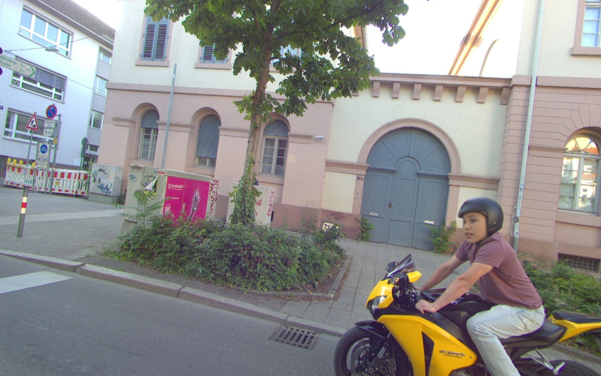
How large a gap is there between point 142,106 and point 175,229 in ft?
30.9

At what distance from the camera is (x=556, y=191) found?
9.37 m

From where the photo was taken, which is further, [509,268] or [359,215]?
[359,215]

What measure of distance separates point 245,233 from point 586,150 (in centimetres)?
1060

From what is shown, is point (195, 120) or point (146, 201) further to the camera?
point (195, 120)

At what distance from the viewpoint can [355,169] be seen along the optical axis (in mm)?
11197

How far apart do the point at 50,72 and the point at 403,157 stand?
2380 centimetres

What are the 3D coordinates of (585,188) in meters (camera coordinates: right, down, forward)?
(8.57, 0.02, 9.67)

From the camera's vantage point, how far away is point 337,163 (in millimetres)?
11267

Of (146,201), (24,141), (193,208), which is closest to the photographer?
(146,201)

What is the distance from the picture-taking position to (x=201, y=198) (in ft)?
24.8

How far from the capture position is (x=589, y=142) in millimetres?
11511

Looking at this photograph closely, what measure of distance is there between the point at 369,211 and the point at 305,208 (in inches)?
87.4

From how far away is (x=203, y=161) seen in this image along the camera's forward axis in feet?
42.5

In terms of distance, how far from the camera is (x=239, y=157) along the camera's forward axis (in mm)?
11806

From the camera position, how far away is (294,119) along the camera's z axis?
11.4 m

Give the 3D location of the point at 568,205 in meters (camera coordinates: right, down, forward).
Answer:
(8.13, 0.52, 9.74)

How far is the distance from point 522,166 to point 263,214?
7.76 m

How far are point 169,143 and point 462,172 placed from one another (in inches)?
413

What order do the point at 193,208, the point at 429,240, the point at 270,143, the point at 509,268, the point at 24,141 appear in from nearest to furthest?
the point at 509,268, the point at 193,208, the point at 429,240, the point at 270,143, the point at 24,141

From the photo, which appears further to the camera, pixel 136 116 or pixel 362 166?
pixel 136 116

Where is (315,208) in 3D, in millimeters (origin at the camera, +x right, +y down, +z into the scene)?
(509, 683, 10969)

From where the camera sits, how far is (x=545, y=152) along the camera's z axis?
31.1 feet
